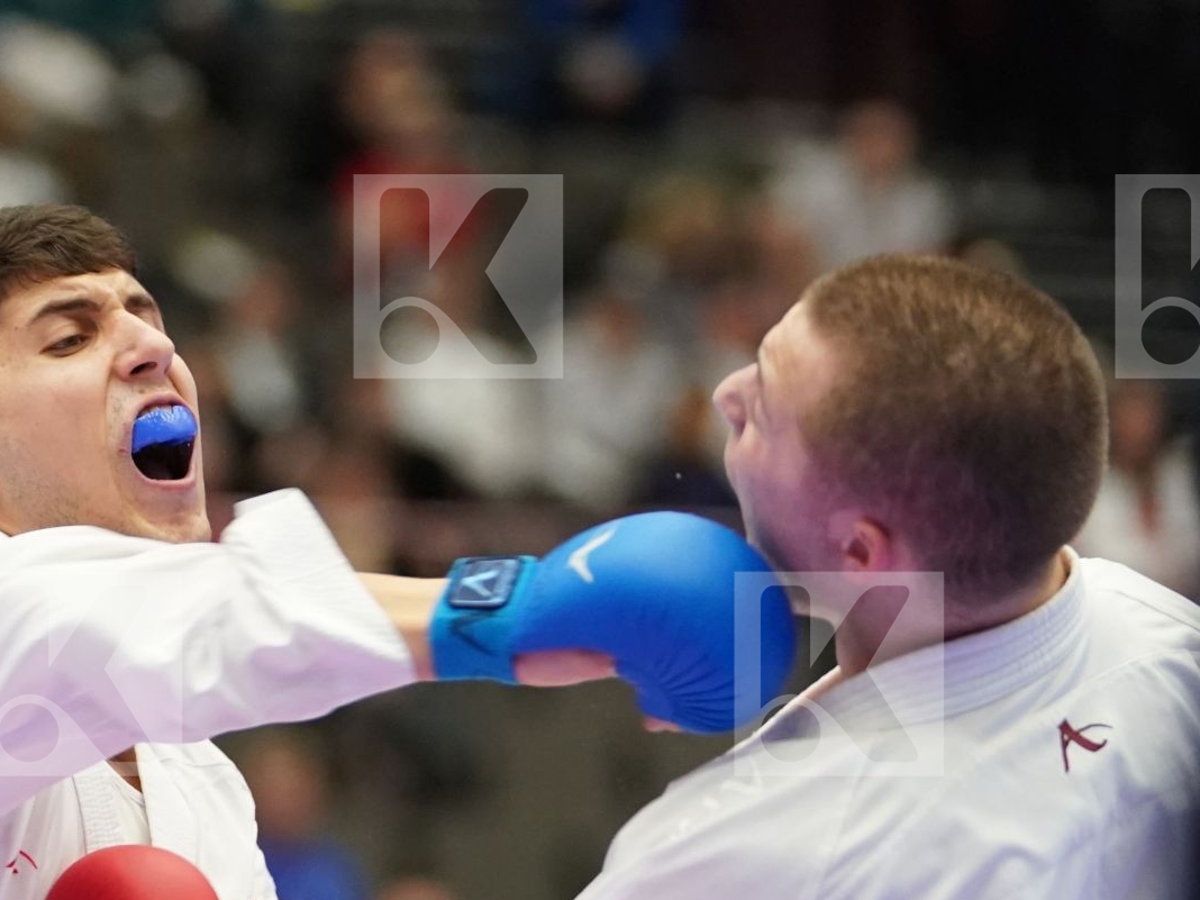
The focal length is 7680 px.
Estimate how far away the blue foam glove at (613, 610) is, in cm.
456.0
